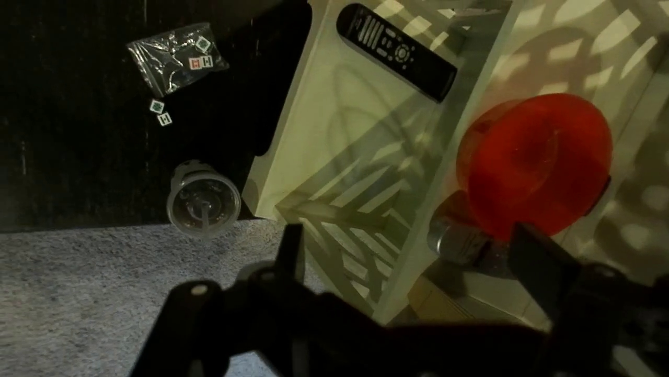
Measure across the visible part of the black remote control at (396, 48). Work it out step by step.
True size ≈ 5.5 cm
Endpoints: (385, 65), (406, 34)
Apparent size = √((406 - 385)² + (65 - 34)²) = 37 px
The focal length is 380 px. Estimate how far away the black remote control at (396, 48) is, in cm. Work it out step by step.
Depth = focal length · true size / apparent size = 380 · 5.5 / 37 = 56.5 cm
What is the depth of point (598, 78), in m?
0.37
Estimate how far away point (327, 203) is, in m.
0.66
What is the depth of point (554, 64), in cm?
33.7
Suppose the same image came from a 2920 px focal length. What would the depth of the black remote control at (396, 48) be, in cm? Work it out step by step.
Depth = focal length · true size / apparent size = 2920 · 5.5 / 37 = 434.1 cm
